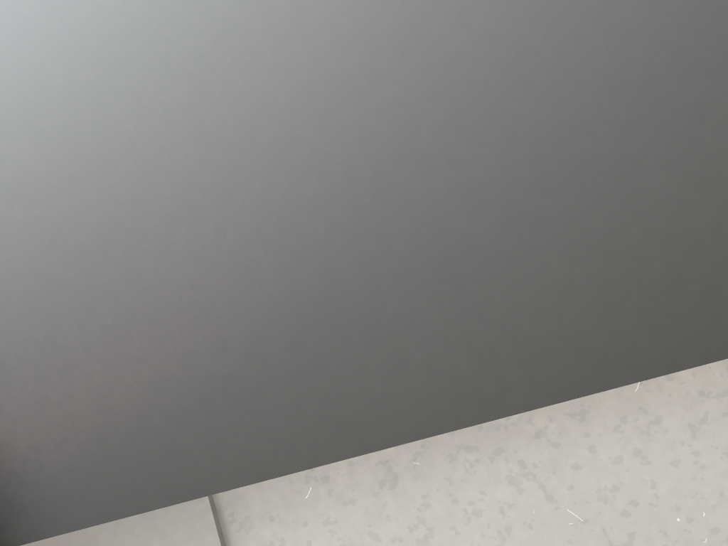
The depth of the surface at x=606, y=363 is 68 centimeters.
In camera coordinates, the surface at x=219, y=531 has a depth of 83 centimeters.
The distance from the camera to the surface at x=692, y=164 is 59 centimeters.
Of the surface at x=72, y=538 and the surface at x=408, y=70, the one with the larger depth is the surface at x=72, y=538.
